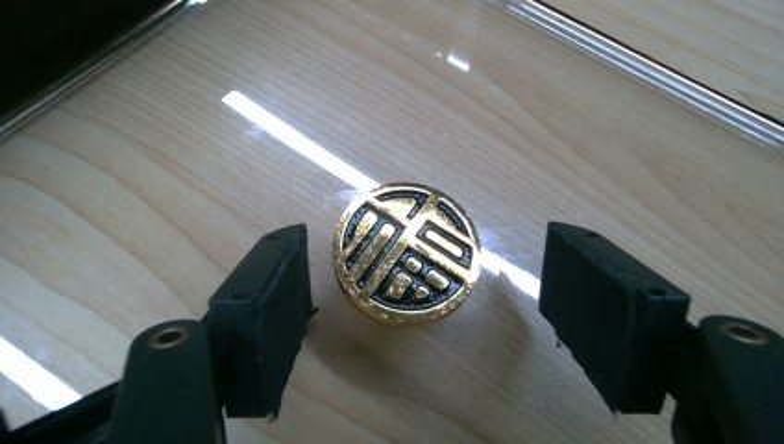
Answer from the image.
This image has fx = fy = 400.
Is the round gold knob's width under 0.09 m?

yes

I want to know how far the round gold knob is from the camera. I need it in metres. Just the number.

0.112

